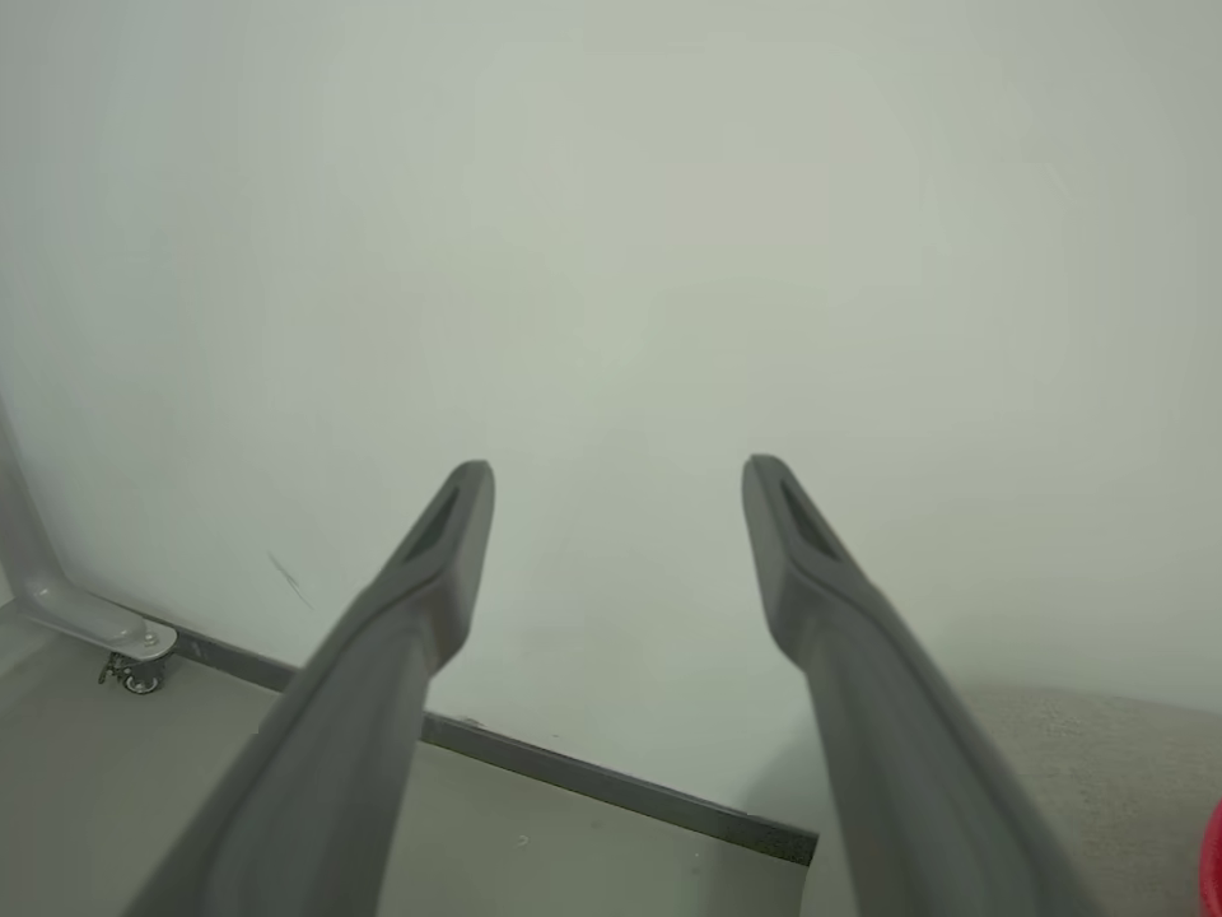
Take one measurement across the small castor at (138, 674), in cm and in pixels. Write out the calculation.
Physical span ≈ 6.9 cm
Edges: (101, 671), (163, 677)
Apparent span = sqrt((163 - 101)^2 + (677 - 671)^2) = 62 px
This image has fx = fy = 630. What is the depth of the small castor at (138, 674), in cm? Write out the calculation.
Distance from the camera = focal length * physical span / apparent span = 630 * 6.9 / 62 = 70.1 cm
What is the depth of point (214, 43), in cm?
39.8
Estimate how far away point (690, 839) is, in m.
0.609
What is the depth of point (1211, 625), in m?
0.363
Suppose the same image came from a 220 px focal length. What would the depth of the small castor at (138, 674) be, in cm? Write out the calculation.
Distance from the camera = focal length * physical span / apparent span = 220 * 6.9 / 62 = 24.5 cm
